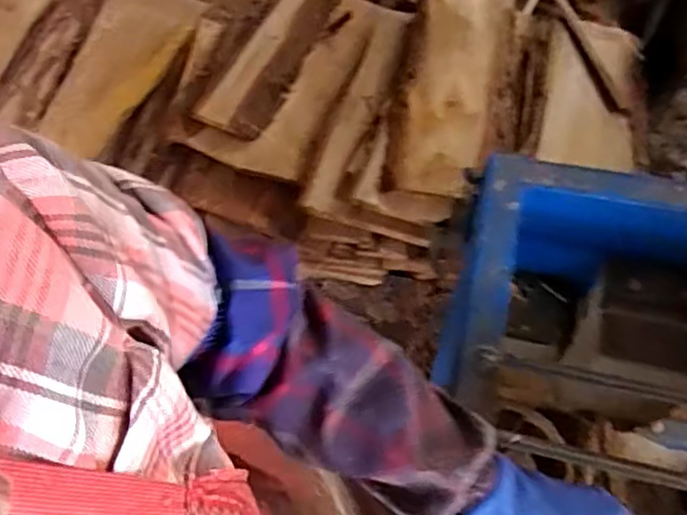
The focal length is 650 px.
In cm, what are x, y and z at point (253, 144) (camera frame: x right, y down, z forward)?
(-16.9, -21.0, 120.1)

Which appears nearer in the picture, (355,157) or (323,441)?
(323,441)

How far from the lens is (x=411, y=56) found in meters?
1.241

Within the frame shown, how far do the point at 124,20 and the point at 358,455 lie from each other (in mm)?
1396

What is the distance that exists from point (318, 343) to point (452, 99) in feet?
2.831

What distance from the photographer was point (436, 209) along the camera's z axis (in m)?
1.062

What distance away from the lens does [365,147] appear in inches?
45.50

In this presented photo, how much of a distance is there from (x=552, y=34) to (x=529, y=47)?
85 mm

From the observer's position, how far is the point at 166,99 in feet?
4.622

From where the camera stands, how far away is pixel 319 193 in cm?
115.4

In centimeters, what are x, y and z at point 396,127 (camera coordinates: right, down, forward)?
(8.8, -22.4, 113.7)

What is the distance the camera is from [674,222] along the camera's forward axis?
0.733 meters

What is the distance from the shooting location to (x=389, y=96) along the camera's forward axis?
1.211 meters

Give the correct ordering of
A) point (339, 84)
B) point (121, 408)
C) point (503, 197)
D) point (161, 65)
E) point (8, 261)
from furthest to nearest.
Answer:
1. point (161, 65)
2. point (339, 84)
3. point (503, 197)
4. point (121, 408)
5. point (8, 261)

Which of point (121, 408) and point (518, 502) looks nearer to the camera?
point (121, 408)

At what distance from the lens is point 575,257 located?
801 mm

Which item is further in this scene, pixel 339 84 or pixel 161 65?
pixel 161 65

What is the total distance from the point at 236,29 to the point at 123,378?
128.4 centimetres

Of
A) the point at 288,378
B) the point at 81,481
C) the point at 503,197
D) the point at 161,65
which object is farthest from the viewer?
the point at 161,65

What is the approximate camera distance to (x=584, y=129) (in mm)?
1165

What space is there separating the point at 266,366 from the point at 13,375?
0.719 ft

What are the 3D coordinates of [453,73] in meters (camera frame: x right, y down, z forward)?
(0.196, -0.334, 1.202)

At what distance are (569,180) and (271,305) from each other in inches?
18.79
